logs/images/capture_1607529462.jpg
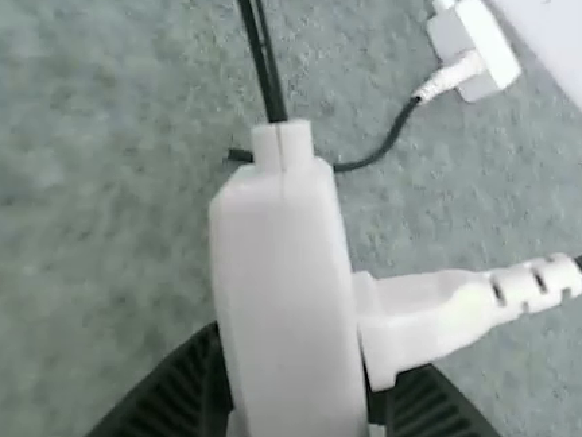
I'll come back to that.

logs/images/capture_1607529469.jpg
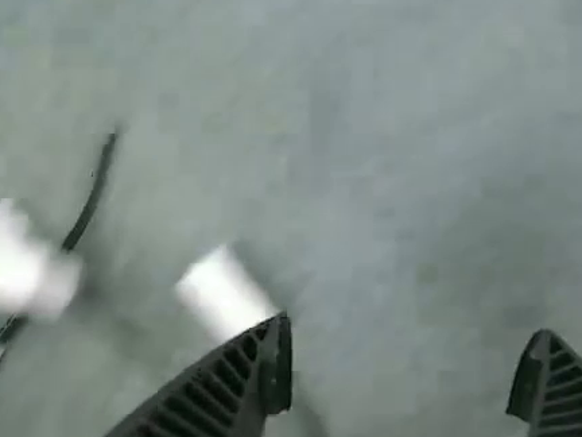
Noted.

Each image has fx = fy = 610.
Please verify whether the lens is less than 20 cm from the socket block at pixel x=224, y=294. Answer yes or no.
No.
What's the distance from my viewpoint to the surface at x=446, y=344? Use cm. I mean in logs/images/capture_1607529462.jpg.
11
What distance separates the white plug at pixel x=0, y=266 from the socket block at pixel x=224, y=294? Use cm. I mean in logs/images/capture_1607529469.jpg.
9
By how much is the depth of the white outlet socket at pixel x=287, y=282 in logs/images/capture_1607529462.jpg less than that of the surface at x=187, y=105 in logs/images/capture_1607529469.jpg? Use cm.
22
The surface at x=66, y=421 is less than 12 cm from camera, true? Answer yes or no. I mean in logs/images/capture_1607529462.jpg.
No.
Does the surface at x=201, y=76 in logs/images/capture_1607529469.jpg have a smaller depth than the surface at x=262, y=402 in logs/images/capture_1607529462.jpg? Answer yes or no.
No.
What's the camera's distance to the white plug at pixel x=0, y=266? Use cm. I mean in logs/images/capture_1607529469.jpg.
26
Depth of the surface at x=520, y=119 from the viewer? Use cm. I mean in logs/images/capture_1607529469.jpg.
36
